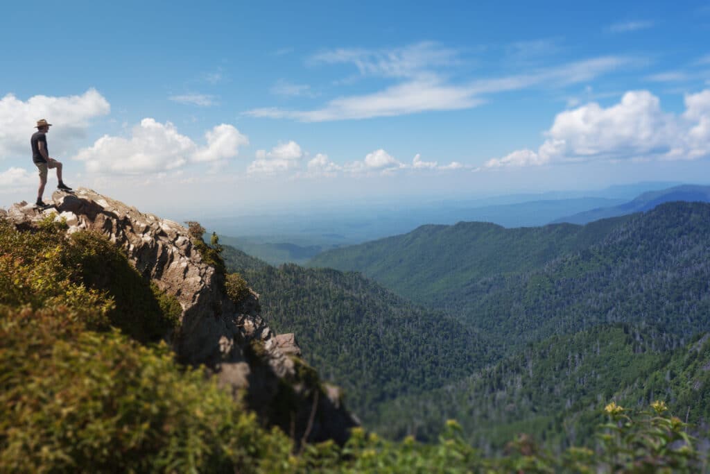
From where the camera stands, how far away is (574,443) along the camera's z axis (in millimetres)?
5652

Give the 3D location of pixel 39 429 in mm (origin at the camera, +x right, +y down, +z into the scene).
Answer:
(-4015, 2442, 4891)

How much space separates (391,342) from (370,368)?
71.2 metres

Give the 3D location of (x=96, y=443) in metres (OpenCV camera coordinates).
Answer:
(-3.22, 2.58, 4.80)

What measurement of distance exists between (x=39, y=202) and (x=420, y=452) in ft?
56.6

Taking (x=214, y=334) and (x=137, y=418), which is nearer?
(x=137, y=418)

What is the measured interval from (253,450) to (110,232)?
12.8 m

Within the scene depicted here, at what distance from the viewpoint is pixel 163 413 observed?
511 cm

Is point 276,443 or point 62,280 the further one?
point 62,280

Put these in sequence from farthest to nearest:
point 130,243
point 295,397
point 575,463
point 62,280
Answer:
1. point 130,243
2. point 62,280
3. point 295,397
4. point 575,463

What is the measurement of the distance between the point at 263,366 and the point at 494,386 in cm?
448

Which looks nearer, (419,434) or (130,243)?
(419,434)

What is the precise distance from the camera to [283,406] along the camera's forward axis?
6414 mm

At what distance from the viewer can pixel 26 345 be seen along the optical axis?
566 centimetres

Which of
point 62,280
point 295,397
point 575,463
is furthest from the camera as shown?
point 62,280

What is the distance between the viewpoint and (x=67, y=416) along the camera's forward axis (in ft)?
16.3

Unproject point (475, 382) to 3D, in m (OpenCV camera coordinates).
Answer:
(2.56, 3.08, 8.17)

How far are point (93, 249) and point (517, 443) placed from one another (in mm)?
13303

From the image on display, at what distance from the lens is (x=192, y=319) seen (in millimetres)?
12727

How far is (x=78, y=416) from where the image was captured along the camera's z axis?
16.2 ft

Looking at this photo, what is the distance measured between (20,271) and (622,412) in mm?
15338

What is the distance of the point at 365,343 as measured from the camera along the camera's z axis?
6538 centimetres

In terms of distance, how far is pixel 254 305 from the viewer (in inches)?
769
